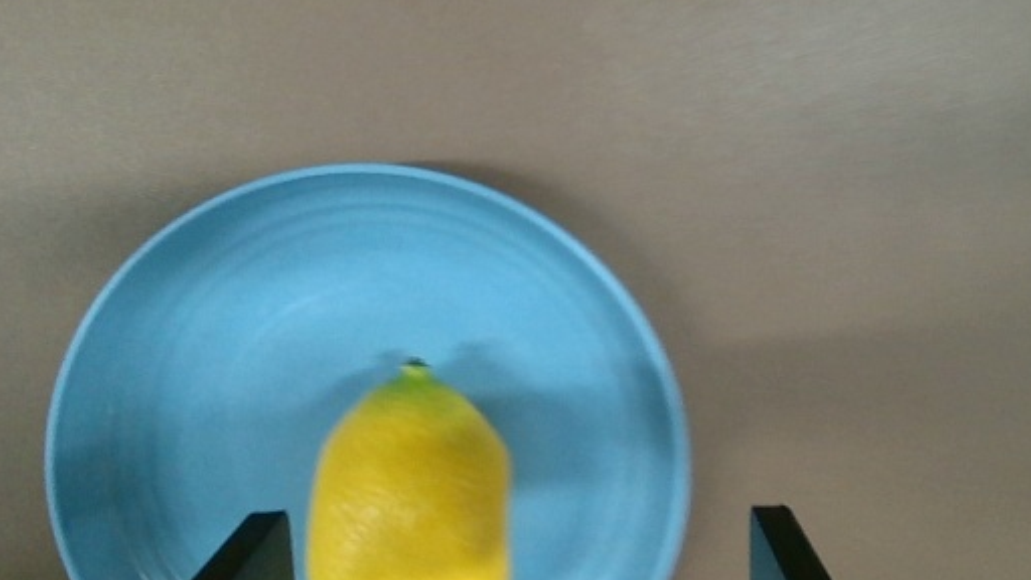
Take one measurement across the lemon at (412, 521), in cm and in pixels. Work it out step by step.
Real size ≈ 5.5 cm
Endpoints: (311, 521), (508, 521)
Size in the image = 508 - 311 = 197 px
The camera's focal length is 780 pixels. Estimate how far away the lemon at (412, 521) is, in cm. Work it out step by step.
Distance = focal length × real size / size in the image = 780 × 5.5 / 197 = 21.8 cm
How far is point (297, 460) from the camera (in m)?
0.26
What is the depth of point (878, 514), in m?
0.28
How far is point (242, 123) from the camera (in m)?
0.25
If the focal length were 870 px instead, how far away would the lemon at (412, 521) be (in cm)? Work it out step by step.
Distance = focal length × real size / size in the image = 870 × 5.5 / 197 = 24.3 cm
